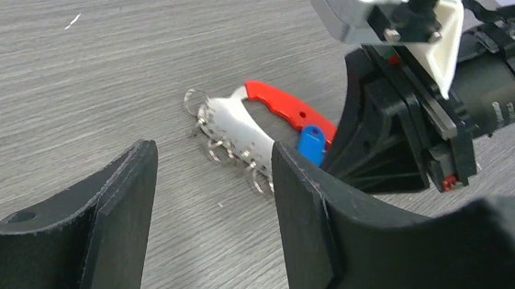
> Seen from the wrist camera, if the arm fetches the red curved handle and brings it back to the gripper's starting point, is the trip out a move to the left?
No.
> Were the red curved handle dragged directly toward the gripper, would it drift left or right in this view?
Left.
